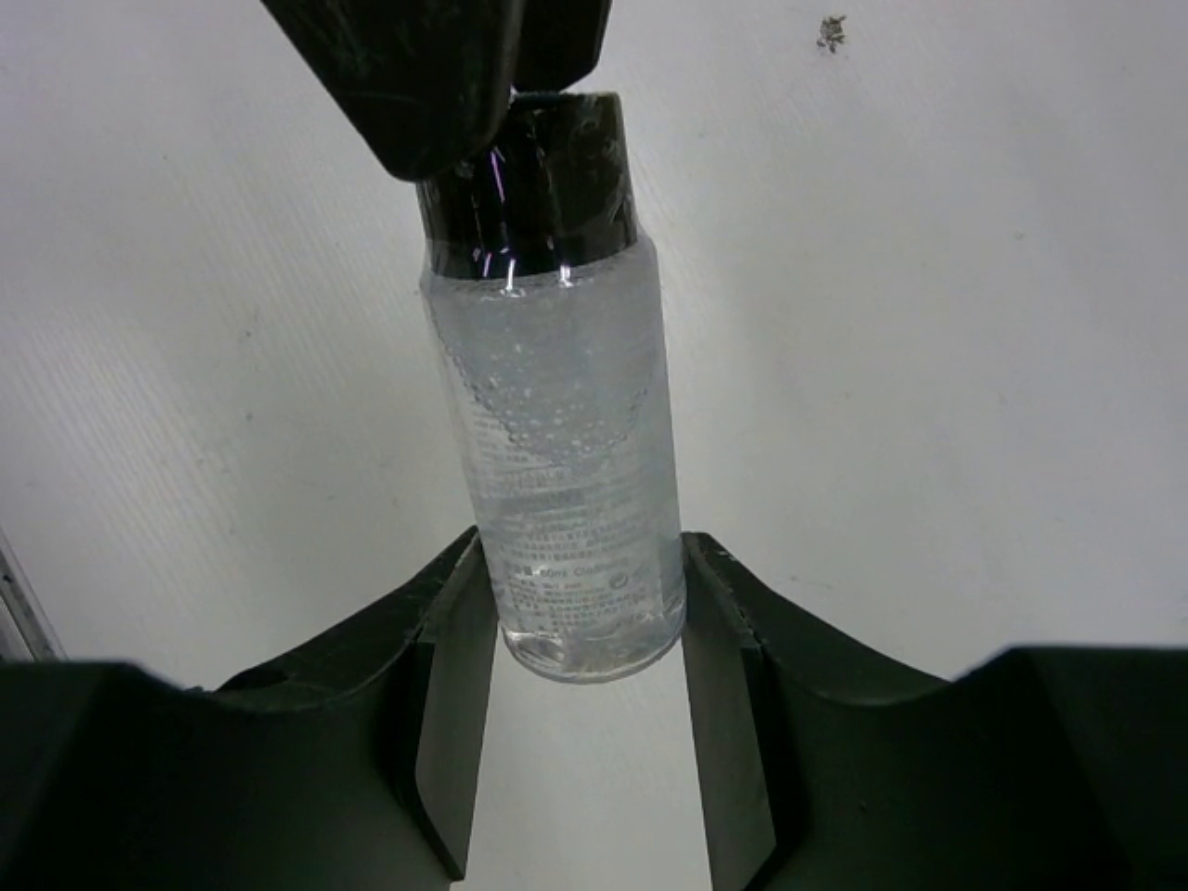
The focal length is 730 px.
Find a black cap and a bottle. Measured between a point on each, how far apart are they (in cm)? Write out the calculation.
Black cap: pixel (542, 203), depth ≈ 9.3 cm
Bottle: pixel (542, 277), depth ≈ 9.5 cm
Offset in the image plane ≈ 0.9 cm
Depth offset = 9.5 - 9.3 = 0.2 cm
Distance = √(offset in the image plane² + depth offset²) = √(0.9² + 0.2²) = 0.9 cm
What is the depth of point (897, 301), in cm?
35.4
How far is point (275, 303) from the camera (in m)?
0.312
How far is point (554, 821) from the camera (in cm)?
31.1
